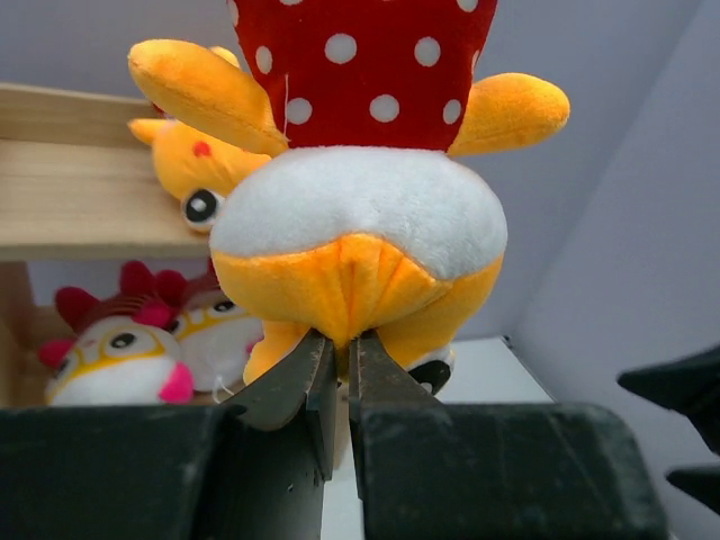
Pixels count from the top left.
**Question:** I need to know which of point (646, 36) and point (160, 230) is farther from the camera.
**Answer:** point (646, 36)

**Question:** Give an estimate of the distance between point (462, 54) and point (627, 312). In inches, please. Roughly is fine. Digits only.
**Answer:** 35

**Question:** How far is point (262, 280) from me, looking through this camera, in inches? Roughly is fine. Digits only.
**Answer:** 5

**Question:** How much depth separates point (462, 54) from point (627, 312), in inches? Roughly is fine. Digits only.
**Answer:** 28

**Question:** Give me the depth of point (665, 149). In inches, please. Roughly is fine. Digits only.
**Answer:** 30

**Question:** Is point (532, 294) out past 80 in from the camera?
**Answer:** no

**Question:** Based on this photo, what's the distance between point (665, 149) and point (532, 294), in inches? Roughly is fine. Digits only.
**Answer:** 16

